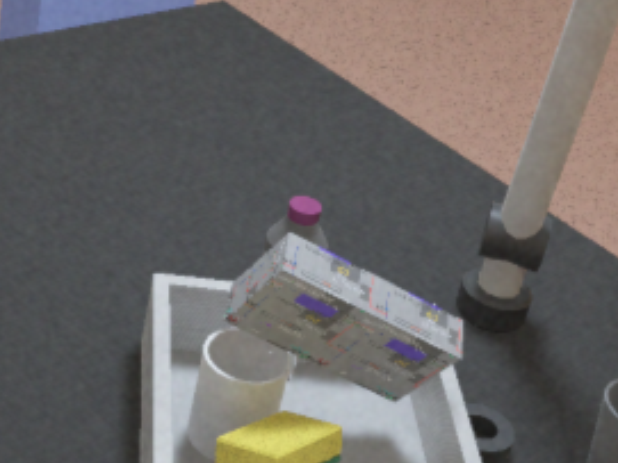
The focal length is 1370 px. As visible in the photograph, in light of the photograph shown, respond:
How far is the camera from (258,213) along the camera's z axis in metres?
1.475

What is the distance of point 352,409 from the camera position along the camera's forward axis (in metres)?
1.228

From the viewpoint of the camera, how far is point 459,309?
1.389 meters

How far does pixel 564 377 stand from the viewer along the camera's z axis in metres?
1.340

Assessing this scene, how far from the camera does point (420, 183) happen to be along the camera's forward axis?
5.259ft
